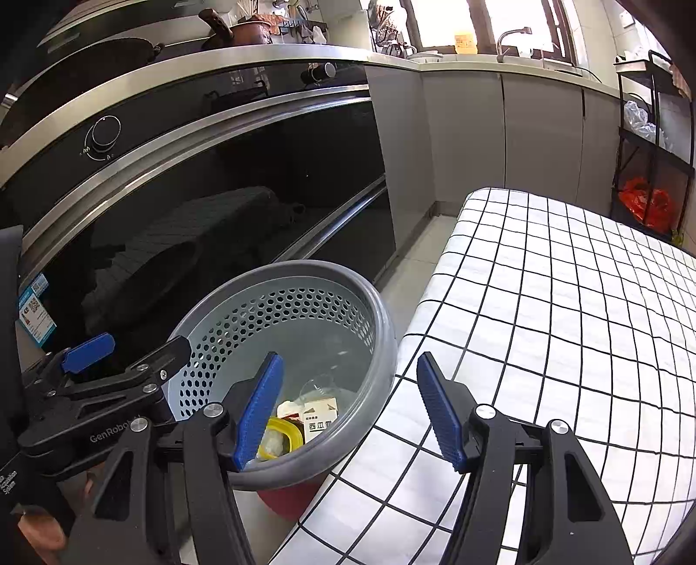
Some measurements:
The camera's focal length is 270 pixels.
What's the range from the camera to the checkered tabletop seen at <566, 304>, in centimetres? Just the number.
22

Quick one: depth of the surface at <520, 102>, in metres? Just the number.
0.69

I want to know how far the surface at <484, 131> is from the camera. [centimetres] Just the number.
87

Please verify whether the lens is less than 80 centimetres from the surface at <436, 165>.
No.

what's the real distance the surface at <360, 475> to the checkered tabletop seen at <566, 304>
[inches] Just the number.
10

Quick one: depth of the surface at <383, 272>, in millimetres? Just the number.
944

